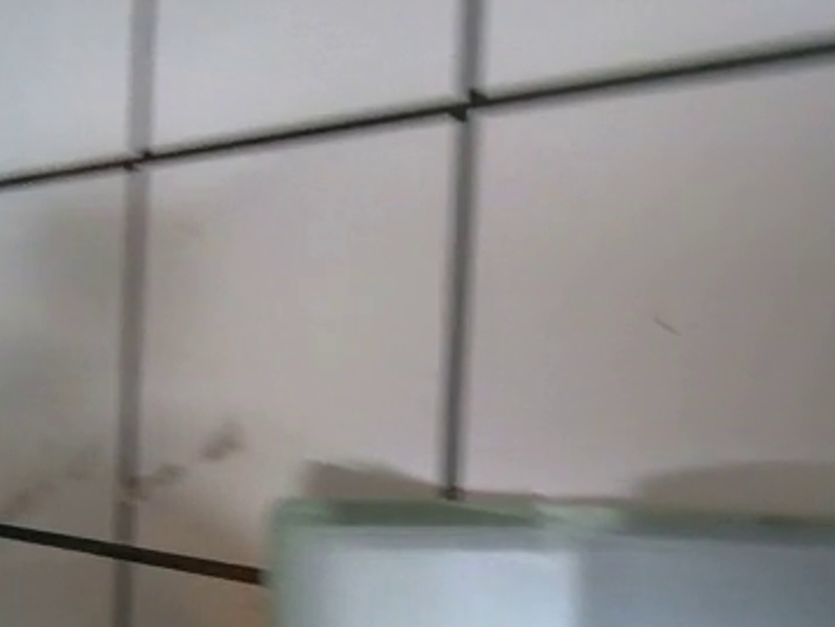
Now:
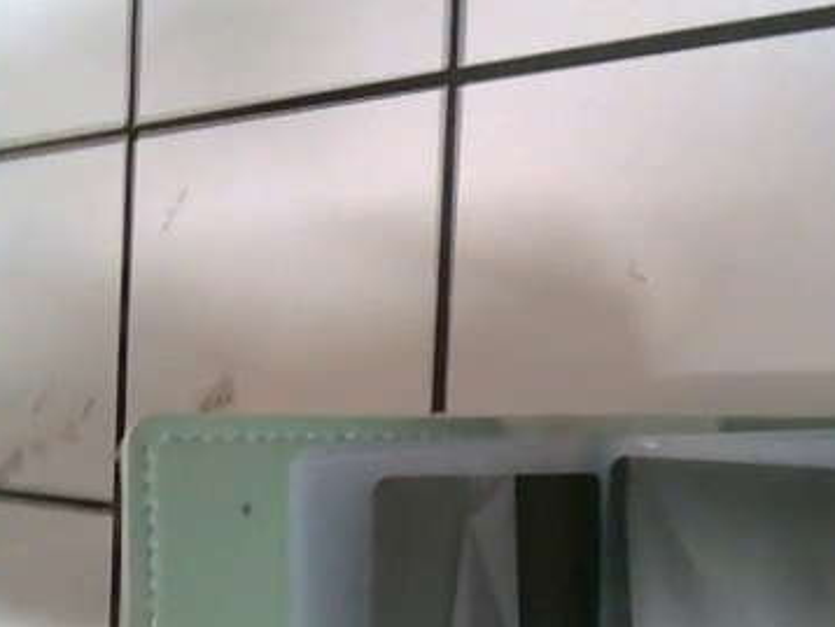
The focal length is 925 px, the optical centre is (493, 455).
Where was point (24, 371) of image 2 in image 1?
[34, 408]
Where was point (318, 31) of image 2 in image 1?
[329, 58]
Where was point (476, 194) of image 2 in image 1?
[493, 236]
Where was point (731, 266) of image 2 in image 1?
[768, 322]
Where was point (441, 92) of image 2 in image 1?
[457, 127]
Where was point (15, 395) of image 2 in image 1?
[25, 431]
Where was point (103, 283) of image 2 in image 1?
[112, 319]
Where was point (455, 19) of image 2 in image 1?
[472, 47]
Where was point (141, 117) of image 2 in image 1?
[150, 147]
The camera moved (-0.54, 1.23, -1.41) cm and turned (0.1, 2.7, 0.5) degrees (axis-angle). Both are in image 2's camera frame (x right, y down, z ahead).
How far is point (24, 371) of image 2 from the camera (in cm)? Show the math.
Same point in image 1: (34, 408)
Lens distortion: small
Without the rotation = (34, 408) rotated by (-0.1, -2.7, -0.5) degrees = (-22, 413)
Parallax in x = -22 − 24 = -46 px
Pixels from centre = -22 − 493 = -515 px
Depth = (focal length × move right − pixels from centre × move ahead) ÷ parallax = (925 × (-0.54) − (-515) × (-1.41)) ÷ (-46) = (-499.5 − 726.15) ÷ (-46) = -1225.65 ÷ (-46) = 26.6 cm
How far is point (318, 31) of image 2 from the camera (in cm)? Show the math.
Same point in image 1: (329, 58)
Lens distortion: small
Without the rotation = (329, 58) rotated by (-0.1, -2.7, -0.5) degrees = (280, 58)
Parallax in x = 280 − 318 = -38 px
Pixels from centre = 280 − 493 = -213 px
Depth = (focal length × move right − pixels from centre × move ahead) ÷ parallax = (925 × (-0.54) − (-213) × (-1.41)) ÷ (-38) = (-499.5 − 300.33) ÷ (-38) = -799.83 ÷ (-38) = 21.0 cm
